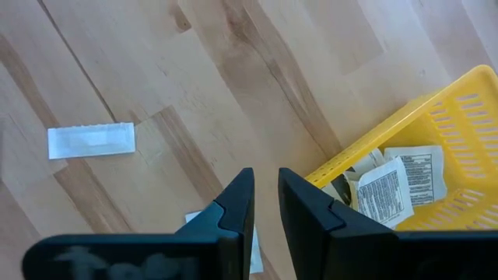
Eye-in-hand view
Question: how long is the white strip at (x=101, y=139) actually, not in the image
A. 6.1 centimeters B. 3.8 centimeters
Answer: A. 6.1 centimeters

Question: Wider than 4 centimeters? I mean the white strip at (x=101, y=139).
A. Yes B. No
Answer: B. No

